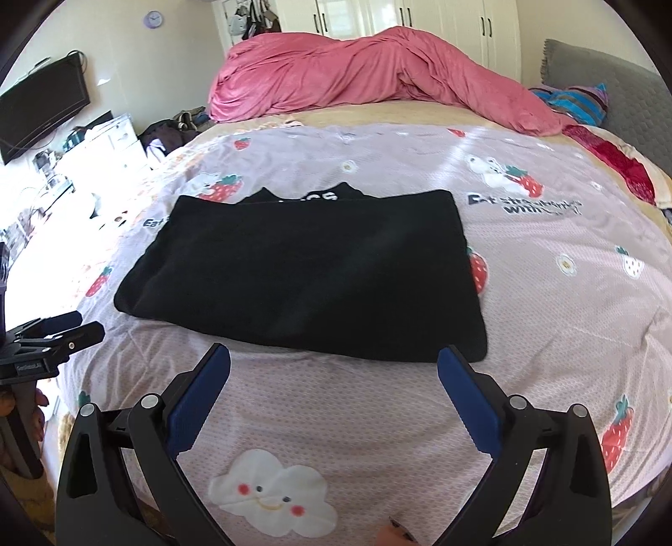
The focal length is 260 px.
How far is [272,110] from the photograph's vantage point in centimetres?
99.3

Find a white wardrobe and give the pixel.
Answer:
(420, 16)

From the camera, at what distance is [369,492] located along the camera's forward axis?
0.123 meters

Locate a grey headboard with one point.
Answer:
(612, 91)

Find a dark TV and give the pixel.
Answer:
(42, 109)

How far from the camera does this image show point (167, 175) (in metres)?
0.661

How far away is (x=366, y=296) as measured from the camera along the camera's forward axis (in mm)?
231

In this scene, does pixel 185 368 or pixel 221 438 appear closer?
pixel 221 438

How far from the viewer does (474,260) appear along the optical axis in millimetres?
256

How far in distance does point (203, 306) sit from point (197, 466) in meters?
0.160

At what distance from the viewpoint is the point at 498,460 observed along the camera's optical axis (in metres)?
0.041

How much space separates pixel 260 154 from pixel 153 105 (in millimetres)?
2055

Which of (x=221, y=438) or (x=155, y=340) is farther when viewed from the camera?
(x=155, y=340)

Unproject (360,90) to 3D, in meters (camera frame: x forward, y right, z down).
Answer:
(0.913, 0.116, -0.812)

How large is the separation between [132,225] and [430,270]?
2.005 ft

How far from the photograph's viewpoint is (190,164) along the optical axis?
675 mm

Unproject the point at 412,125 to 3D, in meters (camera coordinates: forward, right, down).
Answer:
(0.587, 0.211, -0.405)

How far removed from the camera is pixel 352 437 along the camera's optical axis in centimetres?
15.5

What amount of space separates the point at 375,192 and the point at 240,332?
0.894ft

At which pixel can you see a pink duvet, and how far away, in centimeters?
[378,75], 86.0 centimeters

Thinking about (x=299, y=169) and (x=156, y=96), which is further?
(x=156, y=96)
